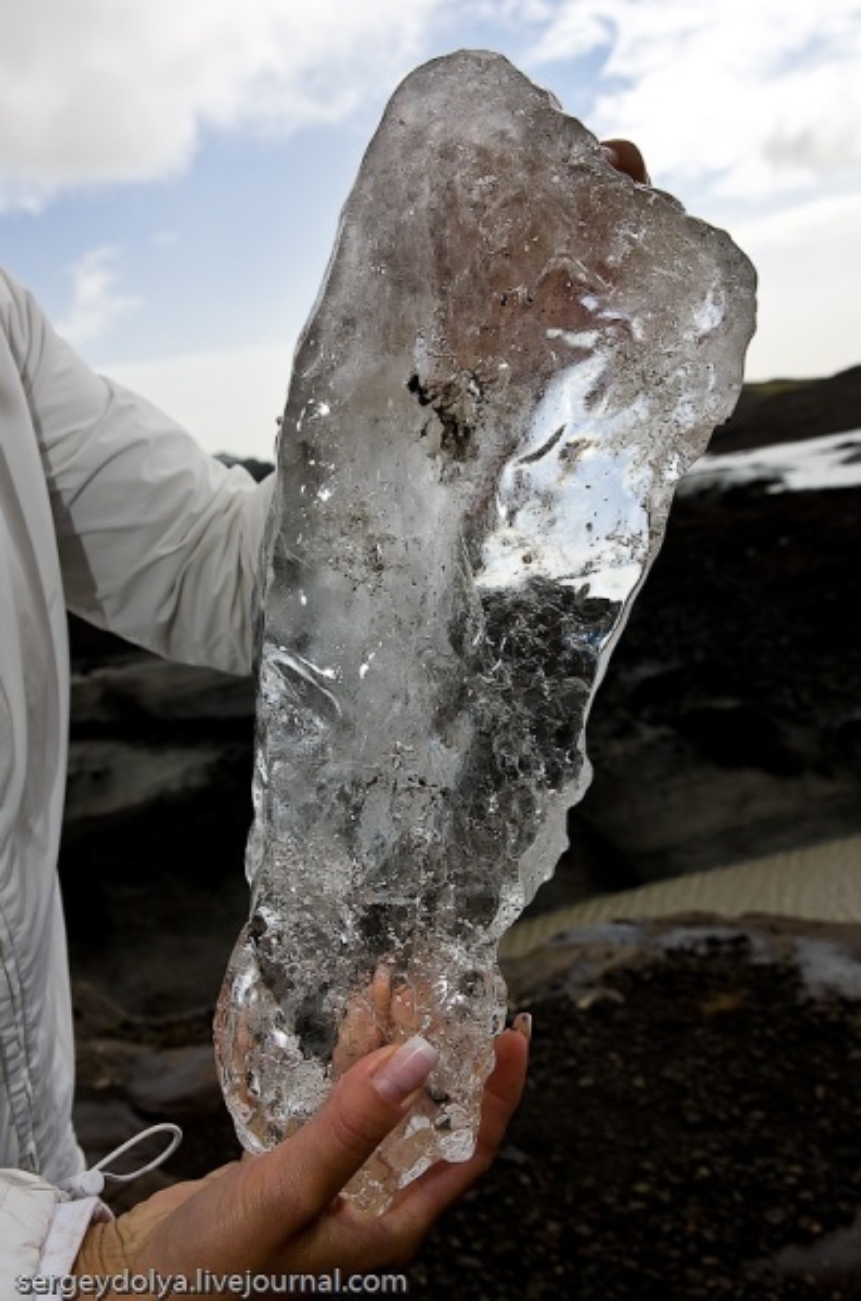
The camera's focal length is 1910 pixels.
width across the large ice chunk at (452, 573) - 5.5 inches
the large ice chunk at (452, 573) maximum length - 16.9 inches
